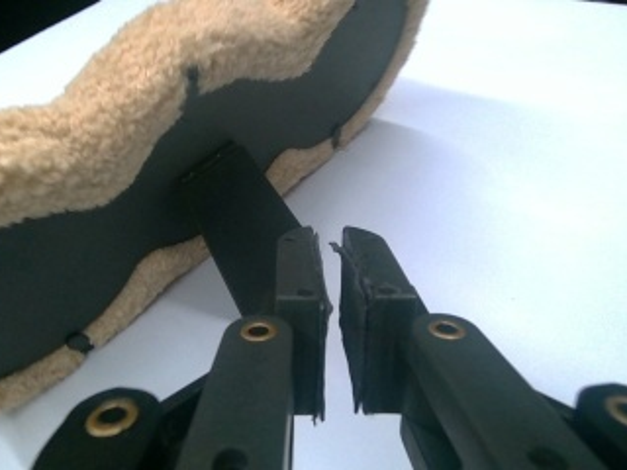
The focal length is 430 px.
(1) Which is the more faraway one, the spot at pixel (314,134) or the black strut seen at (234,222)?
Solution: the spot at pixel (314,134)
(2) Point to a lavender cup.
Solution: no lavender cup in view
